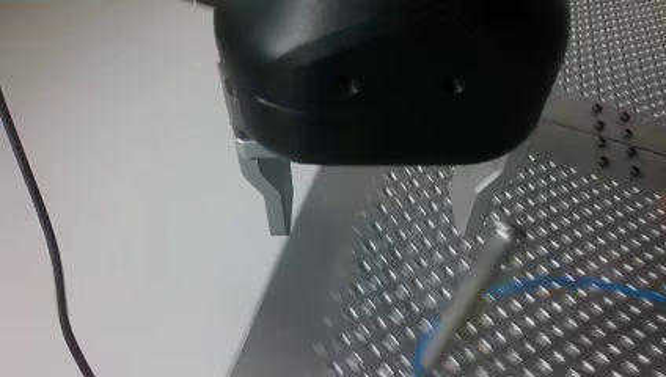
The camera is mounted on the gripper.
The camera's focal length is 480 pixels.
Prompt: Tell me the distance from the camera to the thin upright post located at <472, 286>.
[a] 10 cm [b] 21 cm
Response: b

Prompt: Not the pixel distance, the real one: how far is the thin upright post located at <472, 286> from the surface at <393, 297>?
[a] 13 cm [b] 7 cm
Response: a

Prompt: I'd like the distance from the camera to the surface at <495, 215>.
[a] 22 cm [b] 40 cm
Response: b

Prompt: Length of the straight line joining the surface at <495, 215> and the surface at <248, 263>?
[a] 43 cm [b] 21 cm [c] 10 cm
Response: b

